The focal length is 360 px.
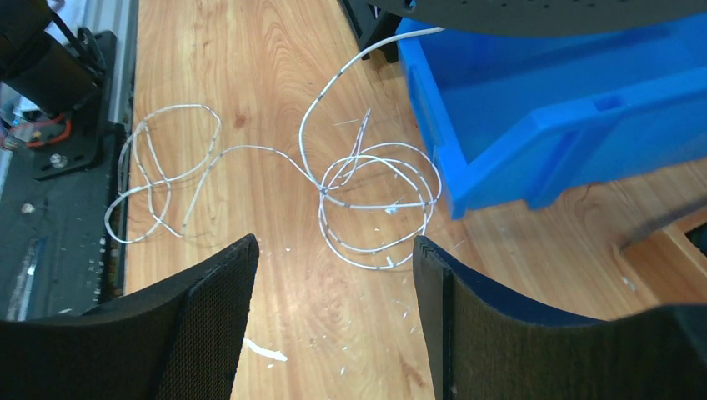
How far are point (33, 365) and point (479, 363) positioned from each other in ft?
0.244

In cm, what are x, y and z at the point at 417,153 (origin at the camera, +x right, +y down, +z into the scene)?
(5.5, -3.6, 29.4)

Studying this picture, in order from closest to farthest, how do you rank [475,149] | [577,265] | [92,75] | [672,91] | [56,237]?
[672,91] < [577,265] < [475,149] < [56,237] < [92,75]

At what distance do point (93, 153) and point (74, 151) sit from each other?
2.4 centimetres

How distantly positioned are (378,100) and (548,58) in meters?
0.150

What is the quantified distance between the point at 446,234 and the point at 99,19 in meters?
0.517

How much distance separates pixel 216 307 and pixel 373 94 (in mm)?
267

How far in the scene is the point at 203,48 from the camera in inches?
15.83

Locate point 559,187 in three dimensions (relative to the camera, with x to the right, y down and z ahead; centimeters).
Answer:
(13.4, -0.6, 22.8)

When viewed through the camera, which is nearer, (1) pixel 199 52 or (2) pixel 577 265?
(2) pixel 577 265

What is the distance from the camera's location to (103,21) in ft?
1.515

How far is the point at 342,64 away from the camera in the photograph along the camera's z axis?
0.352 metres

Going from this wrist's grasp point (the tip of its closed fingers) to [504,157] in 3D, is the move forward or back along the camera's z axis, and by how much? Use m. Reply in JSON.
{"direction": "forward", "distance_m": 0.030}

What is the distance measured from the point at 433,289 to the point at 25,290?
1.179 feet

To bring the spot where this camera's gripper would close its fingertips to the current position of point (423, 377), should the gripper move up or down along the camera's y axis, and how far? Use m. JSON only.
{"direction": "down", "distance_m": 0.093}

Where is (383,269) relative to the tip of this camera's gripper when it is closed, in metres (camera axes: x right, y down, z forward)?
(0.030, 0.032, 0.109)

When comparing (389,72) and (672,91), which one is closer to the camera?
(672,91)

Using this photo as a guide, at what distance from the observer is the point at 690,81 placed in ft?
0.509

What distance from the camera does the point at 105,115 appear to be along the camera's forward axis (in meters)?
0.377

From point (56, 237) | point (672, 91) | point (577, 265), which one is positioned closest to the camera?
point (672, 91)

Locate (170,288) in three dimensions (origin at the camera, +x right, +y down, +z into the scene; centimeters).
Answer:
(-4.5, 2.3, 8.8)

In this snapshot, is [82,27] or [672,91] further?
[82,27]

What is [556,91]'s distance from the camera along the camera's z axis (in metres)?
0.293

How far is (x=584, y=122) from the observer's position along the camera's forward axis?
16.0cm

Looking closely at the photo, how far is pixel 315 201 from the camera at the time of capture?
0.960 ft

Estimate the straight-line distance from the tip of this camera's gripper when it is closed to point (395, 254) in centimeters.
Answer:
12.1

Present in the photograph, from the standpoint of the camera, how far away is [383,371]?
9.05 inches
